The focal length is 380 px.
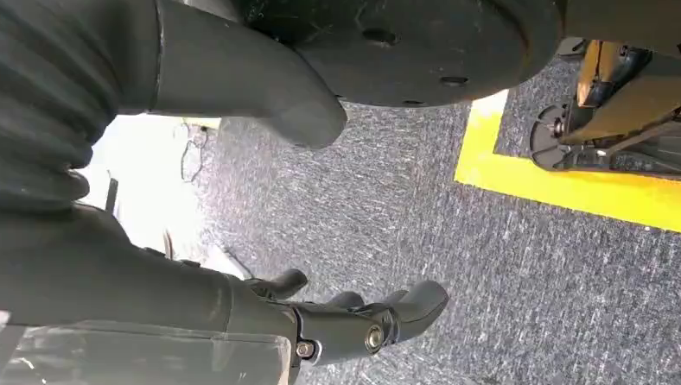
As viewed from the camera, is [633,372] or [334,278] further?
[334,278]

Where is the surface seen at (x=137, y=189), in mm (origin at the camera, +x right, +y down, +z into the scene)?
(-1174, -17, 2176)

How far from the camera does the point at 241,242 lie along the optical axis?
48.44 inches

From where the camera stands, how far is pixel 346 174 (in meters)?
0.859

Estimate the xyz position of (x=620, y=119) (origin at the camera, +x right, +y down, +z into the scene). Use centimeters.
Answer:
(22.3, -5.8, 29.2)

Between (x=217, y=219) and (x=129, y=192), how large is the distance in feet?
3.925

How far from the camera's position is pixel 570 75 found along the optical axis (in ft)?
1.680

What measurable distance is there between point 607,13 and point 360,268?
694 millimetres

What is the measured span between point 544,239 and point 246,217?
917 mm

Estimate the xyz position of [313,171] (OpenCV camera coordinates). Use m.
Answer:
(-0.069, -0.054, 0.961)

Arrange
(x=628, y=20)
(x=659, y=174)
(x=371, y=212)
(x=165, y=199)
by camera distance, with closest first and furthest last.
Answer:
(x=628, y=20) → (x=659, y=174) → (x=371, y=212) → (x=165, y=199)

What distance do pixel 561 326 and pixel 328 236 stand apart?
516 millimetres

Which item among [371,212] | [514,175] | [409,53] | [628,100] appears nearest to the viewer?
[409,53]

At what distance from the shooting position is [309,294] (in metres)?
0.921

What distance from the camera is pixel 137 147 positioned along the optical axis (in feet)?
6.735

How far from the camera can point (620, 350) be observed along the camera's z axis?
439 millimetres

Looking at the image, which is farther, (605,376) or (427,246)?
(427,246)

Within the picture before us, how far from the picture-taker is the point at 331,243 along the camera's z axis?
876 mm

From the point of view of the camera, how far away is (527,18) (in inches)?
3.22

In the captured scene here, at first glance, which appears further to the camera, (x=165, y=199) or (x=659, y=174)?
(x=165, y=199)

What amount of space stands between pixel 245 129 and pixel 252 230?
357mm

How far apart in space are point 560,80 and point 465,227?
258 mm

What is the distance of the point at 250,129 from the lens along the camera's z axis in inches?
49.60
